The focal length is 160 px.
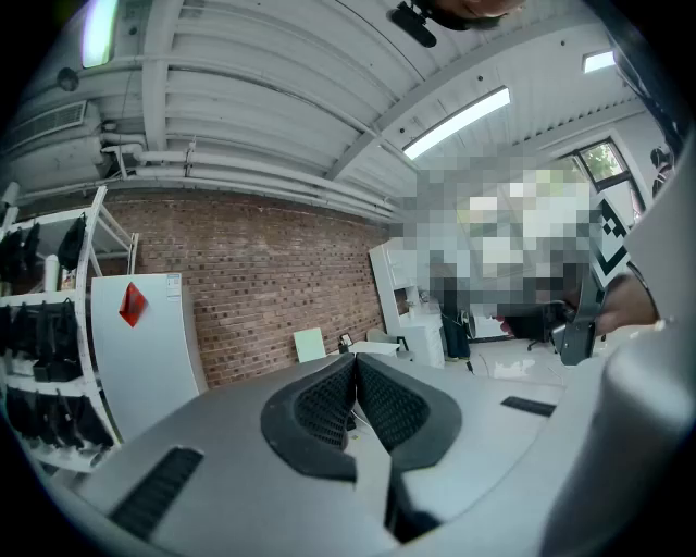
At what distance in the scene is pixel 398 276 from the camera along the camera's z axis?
214.1 centimetres

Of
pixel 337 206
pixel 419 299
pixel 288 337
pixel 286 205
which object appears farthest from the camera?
pixel 419 299

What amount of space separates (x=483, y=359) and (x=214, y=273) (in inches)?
134.27

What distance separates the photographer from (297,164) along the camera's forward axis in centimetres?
168.0

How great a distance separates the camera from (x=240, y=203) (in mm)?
1380

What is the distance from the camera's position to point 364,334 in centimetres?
208.6

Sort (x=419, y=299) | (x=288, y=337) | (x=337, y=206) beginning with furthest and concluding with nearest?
1. (x=419, y=299)
2. (x=337, y=206)
3. (x=288, y=337)

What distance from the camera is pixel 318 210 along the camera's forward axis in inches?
80.69

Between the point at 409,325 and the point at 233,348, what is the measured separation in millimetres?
2001

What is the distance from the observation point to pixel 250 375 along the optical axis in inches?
44.55

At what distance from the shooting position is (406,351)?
6.559ft

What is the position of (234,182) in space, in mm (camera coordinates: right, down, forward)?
(-1057, -866, 1184)

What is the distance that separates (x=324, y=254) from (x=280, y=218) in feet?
2.168

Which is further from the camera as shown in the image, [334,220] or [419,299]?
[419,299]

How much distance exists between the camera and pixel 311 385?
7.0cm

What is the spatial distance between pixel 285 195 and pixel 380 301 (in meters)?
1.908

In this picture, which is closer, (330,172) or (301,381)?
(301,381)

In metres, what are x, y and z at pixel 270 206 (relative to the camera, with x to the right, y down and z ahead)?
(-0.875, -0.775, 1.599)

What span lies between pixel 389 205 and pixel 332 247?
1222mm

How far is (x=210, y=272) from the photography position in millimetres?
1112

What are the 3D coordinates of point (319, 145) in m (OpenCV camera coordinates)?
(-0.341, -1.433, 1.480)

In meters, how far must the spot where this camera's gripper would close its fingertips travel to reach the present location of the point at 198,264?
1.573

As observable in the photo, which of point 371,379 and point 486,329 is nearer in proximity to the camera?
point 371,379

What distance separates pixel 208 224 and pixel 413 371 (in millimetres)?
1753

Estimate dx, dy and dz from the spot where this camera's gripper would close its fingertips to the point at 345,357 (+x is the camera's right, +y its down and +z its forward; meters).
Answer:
(-0.011, -0.002, -0.010)

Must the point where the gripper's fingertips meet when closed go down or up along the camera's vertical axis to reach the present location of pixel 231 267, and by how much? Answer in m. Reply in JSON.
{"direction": "up", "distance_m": 0.142}

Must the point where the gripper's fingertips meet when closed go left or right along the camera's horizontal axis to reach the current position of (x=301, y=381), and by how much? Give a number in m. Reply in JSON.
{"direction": "left", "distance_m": 0.033}
